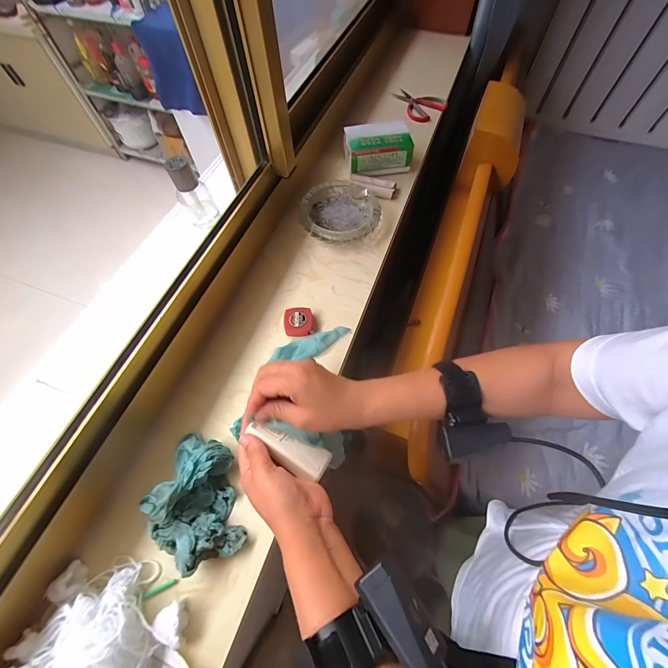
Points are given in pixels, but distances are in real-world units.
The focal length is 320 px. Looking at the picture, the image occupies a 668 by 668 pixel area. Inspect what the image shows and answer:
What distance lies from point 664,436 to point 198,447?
0.473 metres

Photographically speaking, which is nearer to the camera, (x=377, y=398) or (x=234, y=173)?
(x=377, y=398)

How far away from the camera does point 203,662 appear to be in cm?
34.2

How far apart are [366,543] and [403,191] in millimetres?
1103

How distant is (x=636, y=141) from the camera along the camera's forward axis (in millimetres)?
1737

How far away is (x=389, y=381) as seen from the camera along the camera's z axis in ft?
1.158

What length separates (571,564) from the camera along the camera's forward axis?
8.49 inches

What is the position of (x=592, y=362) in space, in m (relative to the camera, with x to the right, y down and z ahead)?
(0.230, 0.025, 0.283)

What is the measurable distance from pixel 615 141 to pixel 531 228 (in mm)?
1076

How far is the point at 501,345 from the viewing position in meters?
1.205

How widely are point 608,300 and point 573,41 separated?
909 mm

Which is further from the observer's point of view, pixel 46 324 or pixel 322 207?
pixel 46 324

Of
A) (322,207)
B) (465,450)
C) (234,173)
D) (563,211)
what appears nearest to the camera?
(465,450)

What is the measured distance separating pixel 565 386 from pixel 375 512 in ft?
3.337

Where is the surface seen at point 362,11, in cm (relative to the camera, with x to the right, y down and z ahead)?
(10.9, -121.7, 120.0)

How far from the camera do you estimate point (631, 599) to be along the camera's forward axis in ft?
0.592

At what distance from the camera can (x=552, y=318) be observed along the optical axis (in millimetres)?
1131

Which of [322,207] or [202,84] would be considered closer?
[202,84]

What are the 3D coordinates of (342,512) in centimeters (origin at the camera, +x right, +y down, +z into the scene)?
(3.0, 64.2, 114.3)

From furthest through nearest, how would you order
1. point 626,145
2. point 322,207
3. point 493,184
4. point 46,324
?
1. point 46,324
2. point 626,145
3. point 493,184
4. point 322,207

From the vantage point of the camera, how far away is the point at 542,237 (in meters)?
1.302

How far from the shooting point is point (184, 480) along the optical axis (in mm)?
383

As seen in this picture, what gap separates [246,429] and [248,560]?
0.556 feet
